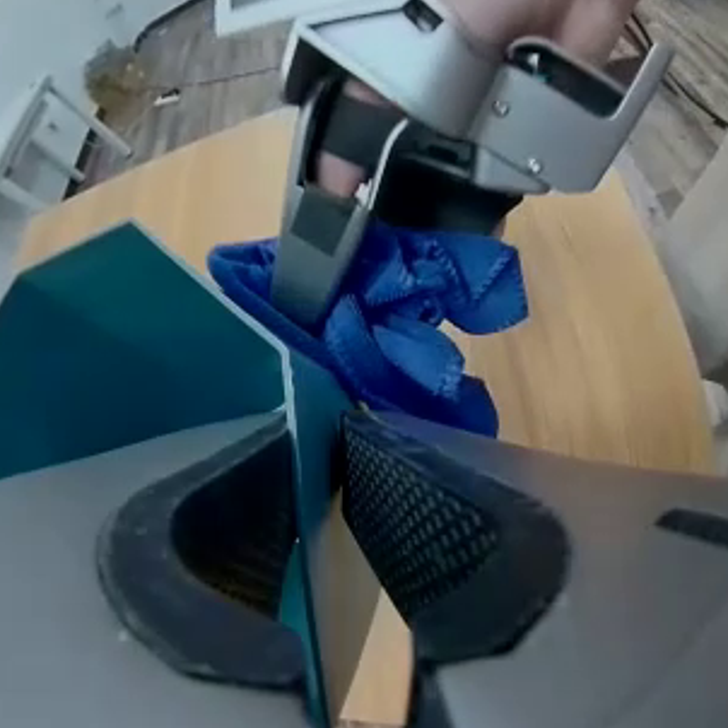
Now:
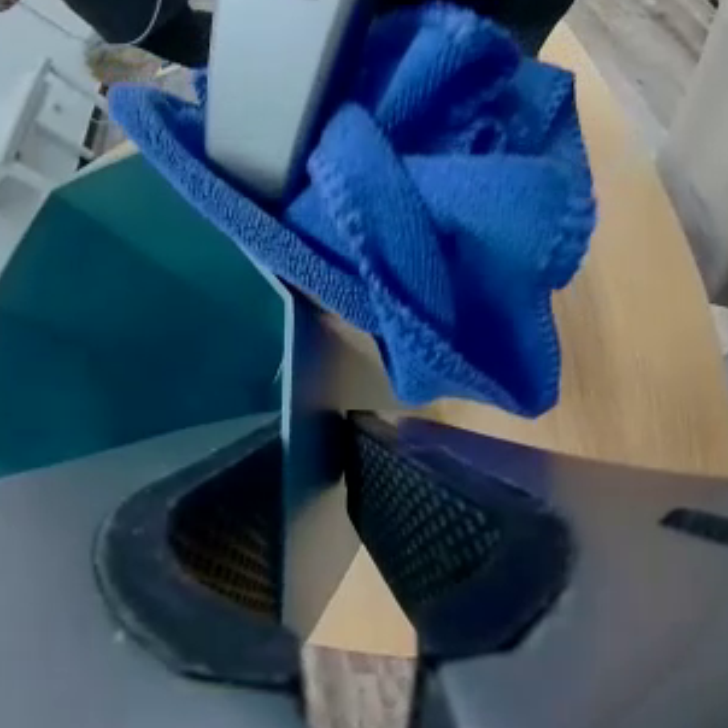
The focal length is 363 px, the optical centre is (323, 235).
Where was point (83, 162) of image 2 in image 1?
[72, 185]
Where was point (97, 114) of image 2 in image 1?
[92, 137]
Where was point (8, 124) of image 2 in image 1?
[2, 138]
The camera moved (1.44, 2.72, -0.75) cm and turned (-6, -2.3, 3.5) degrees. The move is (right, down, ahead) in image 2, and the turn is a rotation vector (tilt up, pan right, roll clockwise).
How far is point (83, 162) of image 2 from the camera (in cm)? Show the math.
Match in image 1: (72, 185)
Lens distortion: too large to triangulate
Depth ≈ 241.0 cm
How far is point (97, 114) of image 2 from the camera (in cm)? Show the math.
Match in image 1: (92, 137)
Lens distortion: too large to triangulate
Depth ≈ 261.0 cm
